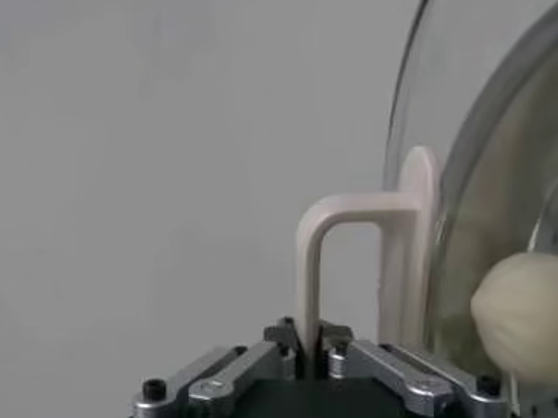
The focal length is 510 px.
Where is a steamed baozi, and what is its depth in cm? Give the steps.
Position in the image: (532, 314)
Edges: (532, 253), (532, 383)
Apparent size = 383 − 253 = 130 px
True size ≈ 7.4 cm
Depth = focal length × true size ÷ apparent size = 510 × 7.4 ÷ 130 = 29.0 cm
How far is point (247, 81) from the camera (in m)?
0.53
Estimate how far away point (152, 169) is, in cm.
54.2
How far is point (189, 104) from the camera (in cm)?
53.1
